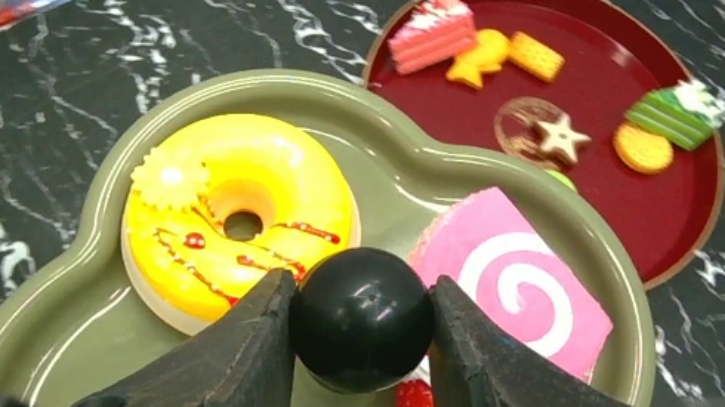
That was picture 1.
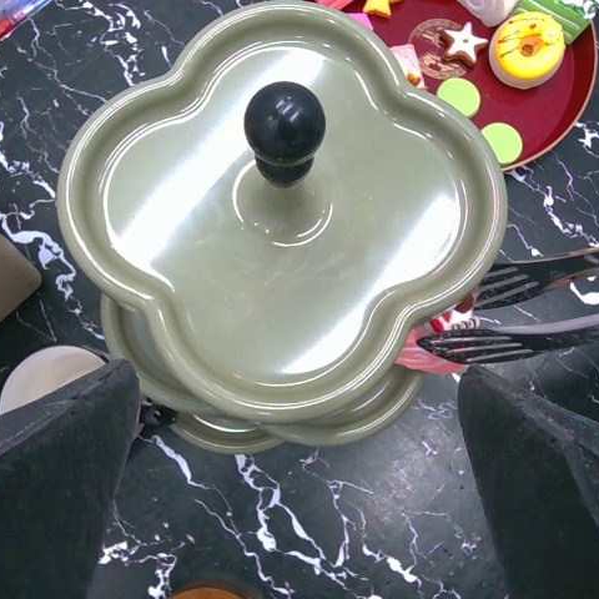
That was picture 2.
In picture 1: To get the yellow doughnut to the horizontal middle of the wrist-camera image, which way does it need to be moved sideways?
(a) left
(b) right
(b) right

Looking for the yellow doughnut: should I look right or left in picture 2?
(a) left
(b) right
(b) right

